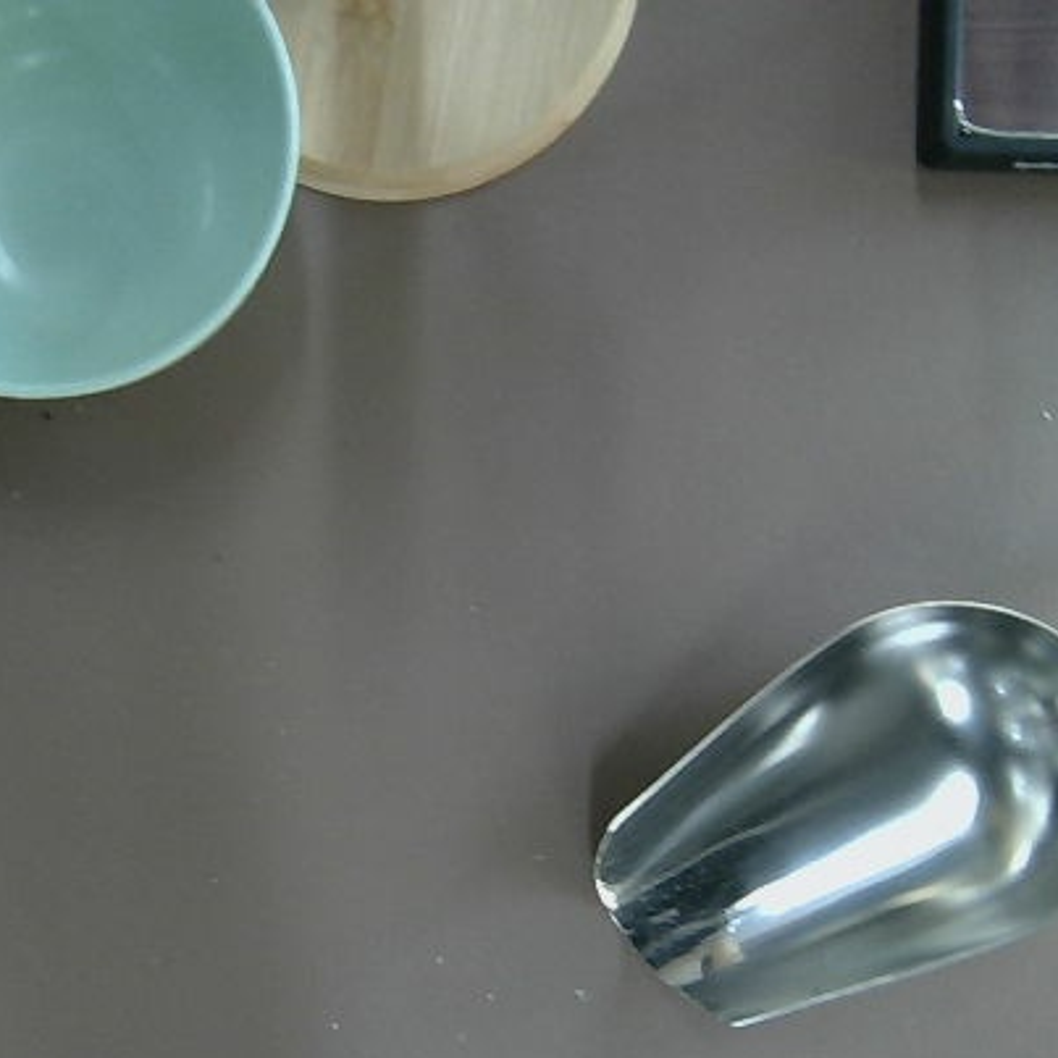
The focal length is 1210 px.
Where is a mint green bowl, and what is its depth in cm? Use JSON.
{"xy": [30, 195], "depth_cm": 35.3}
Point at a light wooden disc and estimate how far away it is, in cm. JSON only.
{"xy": [434, 98], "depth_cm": 35.2}
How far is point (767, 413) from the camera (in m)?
0.363
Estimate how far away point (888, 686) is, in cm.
33.7
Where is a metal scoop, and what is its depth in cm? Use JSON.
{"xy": [922, 788], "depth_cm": 34.0}
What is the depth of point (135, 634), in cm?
36.2
